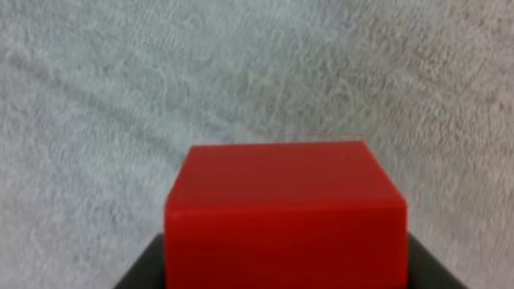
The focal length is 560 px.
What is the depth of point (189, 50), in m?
0.266
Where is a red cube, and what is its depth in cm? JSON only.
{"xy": [286, 223], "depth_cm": 8.7}
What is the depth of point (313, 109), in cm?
27.2
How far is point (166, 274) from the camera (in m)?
0.086
